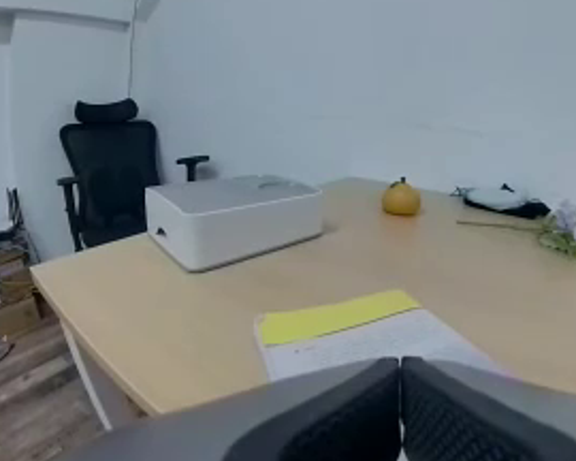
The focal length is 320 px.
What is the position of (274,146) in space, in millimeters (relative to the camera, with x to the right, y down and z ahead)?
(-67, -356, 1375)

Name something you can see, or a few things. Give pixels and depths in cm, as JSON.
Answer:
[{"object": "book", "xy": [340, 323], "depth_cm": 33.1}]

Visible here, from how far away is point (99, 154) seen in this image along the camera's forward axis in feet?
5.537

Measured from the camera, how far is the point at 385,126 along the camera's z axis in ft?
3.436

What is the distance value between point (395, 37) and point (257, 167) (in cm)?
80.9

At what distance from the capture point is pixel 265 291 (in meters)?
0.425

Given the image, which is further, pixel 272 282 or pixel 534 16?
pixel 534 16

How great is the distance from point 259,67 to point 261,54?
55 mm

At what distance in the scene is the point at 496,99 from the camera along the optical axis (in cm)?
78.8

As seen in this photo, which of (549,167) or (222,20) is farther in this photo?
(222,20)

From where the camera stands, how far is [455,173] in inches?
36.94

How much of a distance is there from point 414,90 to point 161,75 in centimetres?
145.3

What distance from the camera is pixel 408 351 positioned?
282 mm

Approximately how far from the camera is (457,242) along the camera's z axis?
0.574 m

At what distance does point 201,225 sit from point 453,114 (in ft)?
2.779

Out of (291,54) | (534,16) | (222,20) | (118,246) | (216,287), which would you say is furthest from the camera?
(222,20)

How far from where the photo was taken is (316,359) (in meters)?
0.285

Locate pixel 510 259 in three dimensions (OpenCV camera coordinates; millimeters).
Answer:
(395, 60, 487)
